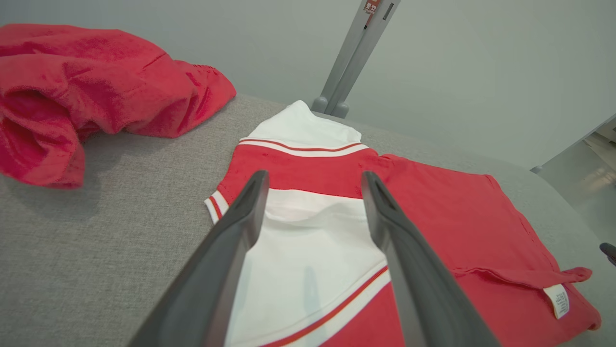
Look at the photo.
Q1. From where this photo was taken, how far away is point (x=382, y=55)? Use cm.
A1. 57.6 centimetres

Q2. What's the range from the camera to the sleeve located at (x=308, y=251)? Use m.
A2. 0.185 metres

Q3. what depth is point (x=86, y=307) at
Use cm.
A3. 12.7 centimetres

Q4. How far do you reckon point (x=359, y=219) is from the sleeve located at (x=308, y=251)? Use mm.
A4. 56 millimetres

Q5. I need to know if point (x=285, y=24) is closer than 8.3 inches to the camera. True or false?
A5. false

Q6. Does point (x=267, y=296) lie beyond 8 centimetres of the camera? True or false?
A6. true

